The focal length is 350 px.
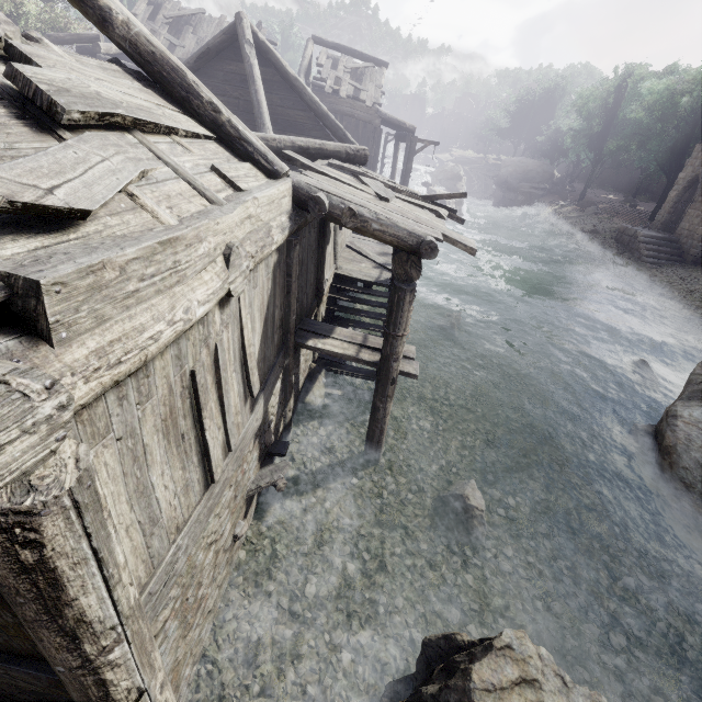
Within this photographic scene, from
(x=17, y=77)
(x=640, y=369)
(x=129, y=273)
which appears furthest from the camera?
(x=640, y=369)

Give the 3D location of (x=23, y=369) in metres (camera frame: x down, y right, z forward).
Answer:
(0.09, -1.57, 1.68)

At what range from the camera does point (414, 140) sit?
18391mm

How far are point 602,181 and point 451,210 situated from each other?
6560cm

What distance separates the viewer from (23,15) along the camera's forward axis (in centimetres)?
1669

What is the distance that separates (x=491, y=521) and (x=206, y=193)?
8.10 meters

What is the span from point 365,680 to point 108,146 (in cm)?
718

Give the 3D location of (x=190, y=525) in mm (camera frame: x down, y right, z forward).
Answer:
(1873, -1720, 3758)

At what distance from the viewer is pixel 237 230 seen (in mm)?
3896

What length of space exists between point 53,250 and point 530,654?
6.09 metres

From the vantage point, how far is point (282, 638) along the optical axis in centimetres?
528

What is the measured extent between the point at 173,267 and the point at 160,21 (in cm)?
2634

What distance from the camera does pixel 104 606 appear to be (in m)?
2.22

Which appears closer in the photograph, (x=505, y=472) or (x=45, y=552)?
(x=45, y=552)

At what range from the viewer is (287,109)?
41.3 feet

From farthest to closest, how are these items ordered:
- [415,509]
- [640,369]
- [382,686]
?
[640,369], [415,509], [382,686]

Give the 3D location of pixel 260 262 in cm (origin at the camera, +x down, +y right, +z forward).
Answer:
(-118, -121, 468)

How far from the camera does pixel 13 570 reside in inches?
69.8

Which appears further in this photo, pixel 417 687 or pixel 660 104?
pixel 660 104

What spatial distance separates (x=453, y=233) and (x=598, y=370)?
10.8 metres

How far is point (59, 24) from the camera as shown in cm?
1883

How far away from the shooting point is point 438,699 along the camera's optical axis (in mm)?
3994

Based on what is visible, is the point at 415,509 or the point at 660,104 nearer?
the point at 415,509
